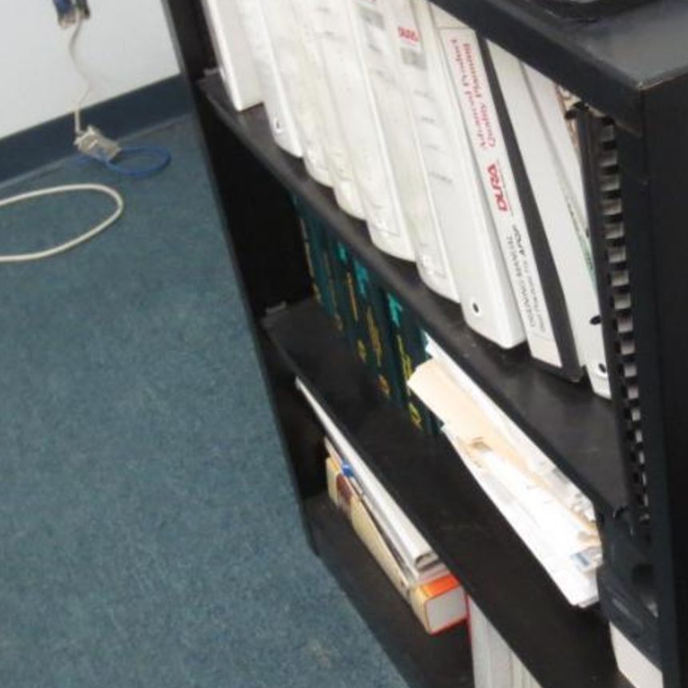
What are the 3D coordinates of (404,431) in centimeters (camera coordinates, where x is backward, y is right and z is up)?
(-134, 6, -9)

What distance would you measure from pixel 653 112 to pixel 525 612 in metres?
0.67

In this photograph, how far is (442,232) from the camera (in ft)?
3.02

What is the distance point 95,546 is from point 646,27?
1368 mm

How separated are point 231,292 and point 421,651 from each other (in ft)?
2.85

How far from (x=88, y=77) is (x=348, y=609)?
4.47ft

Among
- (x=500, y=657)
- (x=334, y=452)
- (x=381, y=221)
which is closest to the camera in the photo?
(x=381, y=221)

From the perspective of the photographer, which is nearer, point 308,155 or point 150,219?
point 308,155

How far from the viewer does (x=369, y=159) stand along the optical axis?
100 cm

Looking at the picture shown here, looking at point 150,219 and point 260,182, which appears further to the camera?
point 150,219

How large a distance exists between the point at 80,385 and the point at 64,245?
1.29ft

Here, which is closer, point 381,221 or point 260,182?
point 381,221

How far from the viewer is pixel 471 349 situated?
0.93 metres

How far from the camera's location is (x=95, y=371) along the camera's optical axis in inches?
82.0

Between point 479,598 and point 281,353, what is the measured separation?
1.48 feet

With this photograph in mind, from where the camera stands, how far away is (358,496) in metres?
1.52

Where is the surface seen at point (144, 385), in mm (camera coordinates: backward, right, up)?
(-2032, -298, -59)

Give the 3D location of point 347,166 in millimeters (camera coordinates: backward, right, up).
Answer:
(-1059, 3, 144)

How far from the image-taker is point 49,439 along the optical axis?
1983 millimetres

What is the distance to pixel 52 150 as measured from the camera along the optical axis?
2.61m

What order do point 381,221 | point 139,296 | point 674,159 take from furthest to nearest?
point 139,296 → point 381,221 → point 674,159

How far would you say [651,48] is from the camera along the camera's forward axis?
555 mm

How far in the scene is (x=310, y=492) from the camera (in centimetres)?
168
